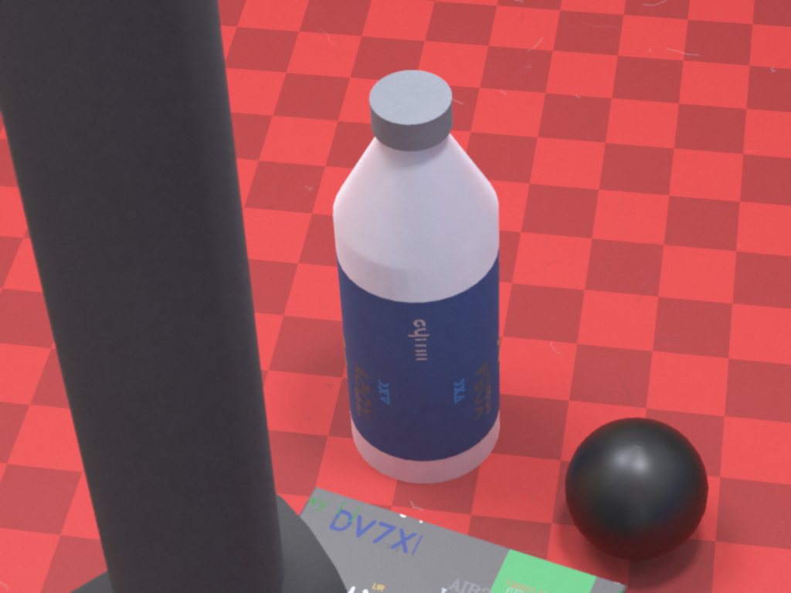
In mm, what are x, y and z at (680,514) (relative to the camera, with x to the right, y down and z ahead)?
(110, 84, 770)

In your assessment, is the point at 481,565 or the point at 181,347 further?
the point at 481,565

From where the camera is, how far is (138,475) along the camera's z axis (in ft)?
1.636

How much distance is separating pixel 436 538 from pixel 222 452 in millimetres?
230

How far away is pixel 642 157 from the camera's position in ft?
3.174

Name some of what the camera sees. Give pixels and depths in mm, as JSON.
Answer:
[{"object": "ball", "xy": [636, 489], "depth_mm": 765}]

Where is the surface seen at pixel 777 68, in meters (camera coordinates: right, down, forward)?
(0.193, -0.115, 1.009)

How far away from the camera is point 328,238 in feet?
3.076

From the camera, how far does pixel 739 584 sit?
79.4 cm

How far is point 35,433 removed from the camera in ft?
2.831

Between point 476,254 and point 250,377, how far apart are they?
265 mm

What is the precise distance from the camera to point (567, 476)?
0.791 metres

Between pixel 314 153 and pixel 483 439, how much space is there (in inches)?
8.28

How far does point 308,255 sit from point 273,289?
0.088ft

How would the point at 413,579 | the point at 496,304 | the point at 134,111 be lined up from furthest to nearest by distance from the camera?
the point at 496,304, the point at 413,579, the point at 134,111

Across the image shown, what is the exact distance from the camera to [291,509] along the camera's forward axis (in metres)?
0.588

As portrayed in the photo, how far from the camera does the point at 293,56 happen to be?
1030 mm

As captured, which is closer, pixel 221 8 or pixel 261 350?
pixel 261 350
